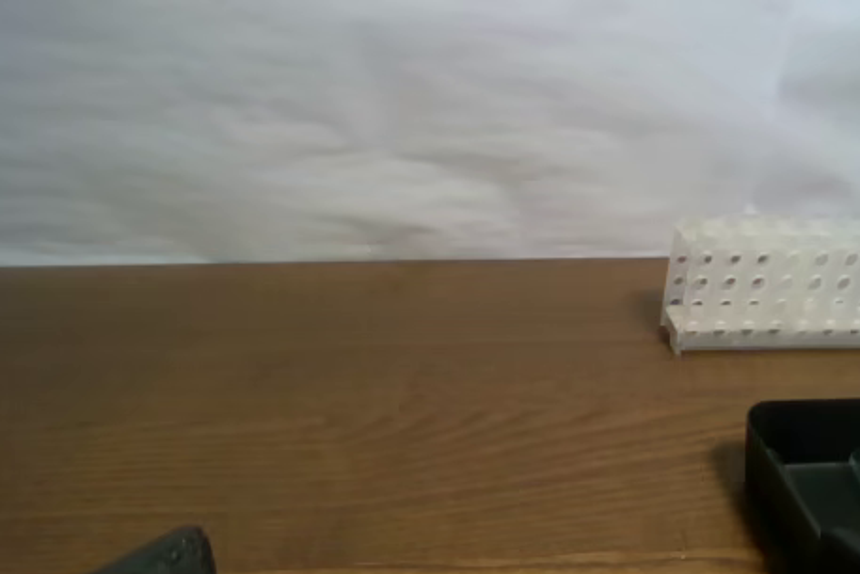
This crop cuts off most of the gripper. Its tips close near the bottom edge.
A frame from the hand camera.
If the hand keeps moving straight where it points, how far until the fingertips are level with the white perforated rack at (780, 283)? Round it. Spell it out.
thirty-six centimetres

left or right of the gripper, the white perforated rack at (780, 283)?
right

